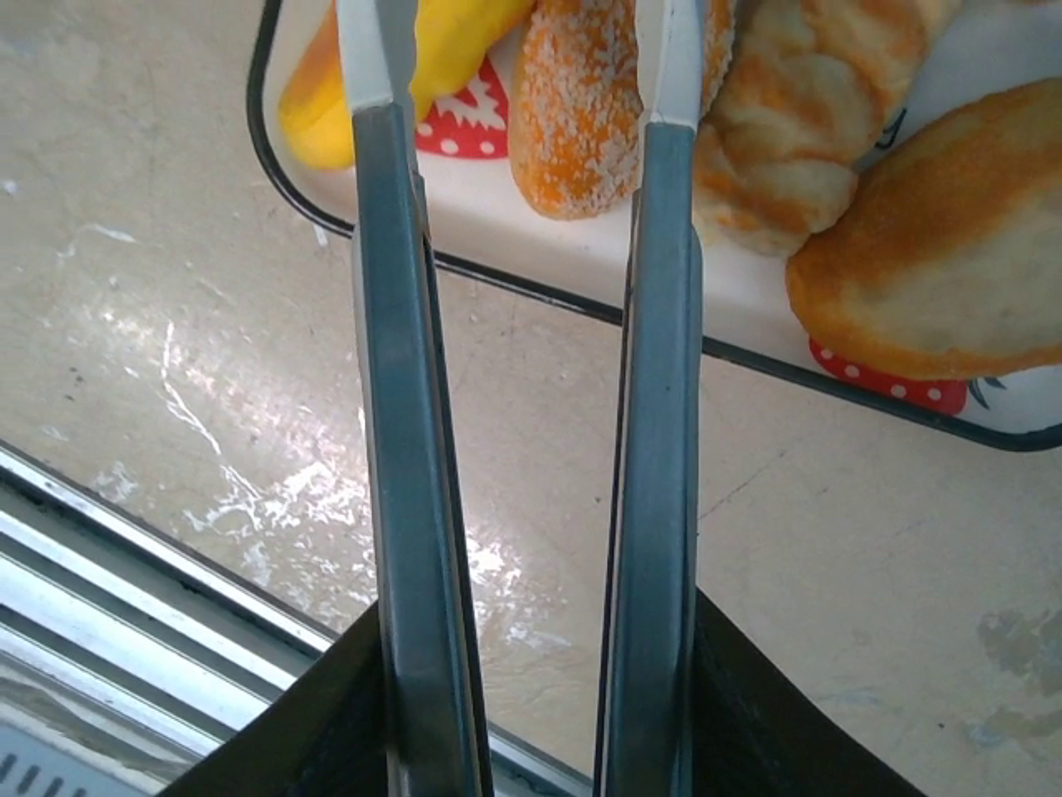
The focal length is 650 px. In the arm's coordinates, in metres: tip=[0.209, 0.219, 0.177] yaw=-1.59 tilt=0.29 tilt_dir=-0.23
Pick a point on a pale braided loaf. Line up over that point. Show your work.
Pale braided loaf: at (797, 133)
Where the gripper would land: (515, 392)
Offset right in the image ≈ 0.089 m
Offset up in the image ≈ 0.091 m
Image right, in the arm's axes = (cos(yaw), sin(yaw)) = (cos(-1.59), sin(-1.59)) = (-0.019, -1.000)
Image up, in the arm's axes = (-sin(yaw), cos(yaw)) = (1.000, -0.019)
Move = offset right × image right + offset up × image up = 0.089 × (-0.019, -1.000) + 0.091 × (1.000, -0.019) = (0.089, -0.091) m
New position = tip + move = (0.209, 0.219) + (0.089, -0.091) = (0.298, 0.128) m
Distance to move = √(0.089² + (-0.091)²) = 0.127 m
Lined up already (within 0.02 m)? 0.127 ≥ 0.02, so no
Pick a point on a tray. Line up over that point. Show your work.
Tray: at (548, 258)
Where the gripper would land: (515, 392)
Offset right in the image ≈ 0.014 m
Offset up in the image ≈ 0.053 m
Image right, in the arm's axes = (cos(yaw), sin(yaw)) = (cos(-1.59), sin(-1.59)) = (-0.019, -1.000)
Image up, in the arm's axes = (-sin(yaw), cos(yaw)) = (1.000, -0.019)
Move = offset right × image right + offset up × image up = 0.014 × (-0.019, -1.000) + 0.053 × (1.000, -0.019) = (0.053, -0.015) m
New position = tip + move = (0.209, 0.219) + (0.053, -0.015) = (0.262, 0.204) m
Distance to move = √(0.053² + (-0.015)²) = 0.055 m
Lined up already (within 0.02 m)? 0.055 ≥ 0.02, so no
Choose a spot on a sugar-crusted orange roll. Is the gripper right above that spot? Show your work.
Sugar-crusted orange roll: at (581, 133)
Where the gripper would land: (515, 392)
Offset right in the image ≈ 0.020 m
Offset up in the image ≈ 0.089 m
Image right, in the arm's axes = (cos(yaw), sin(yaw)) = (cos(-1.59), sin(-1.59)) = (-0.019, -1.000)
Image up, in the arm's axes = (-sin(yaw), cos(yaw)) = (1.000, -0.019)
Move = offset right × image right + offset up × image up = 0.020 × (-0.019, -1.000) + 0.089 × (1.000, -0.019) = (0.089, -0.022) m
New position = tip + move = (0.209, 0.219) + (0.089, -0.022) = (0.298, 0.197) m
Distance to move = √(0.089² + (-0.022)²) = 0.092 m
Lined up (within 0.02 m)? 0.092 ≥ 0.02, so no
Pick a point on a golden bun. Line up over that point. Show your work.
Golden bun: at (946, 251)
Where the gripper would land: (515, 392)
Offset right in the image ≈ 0.135 m
Offset up in the image ≈ 0.054 m
Image right, in the arm's axes = (cos(yaw), sin(yaw)) = (cos(-1.59), sin(-1.59)) = (-0.019, -1.000)
Image up, in the arm's axes = (-sin(yaw), cos(yaw)) = (1.000, -0.019)
Move = offset right × image right + offset up × image up = 0.135 × (-0.019, -1.000) + 0.054 × (1.000, -0.019) = (0.051, -0.136) m
New position = tip + move = (0.209, 0.219) + (0.051, -0.136) = (0.260, 0.083) m
Distance to move = √(0.051² + (-0.136)²) = 0.145 m
Lined up already (within 0.02 m)? 0.145 ≥ 0.02, so no
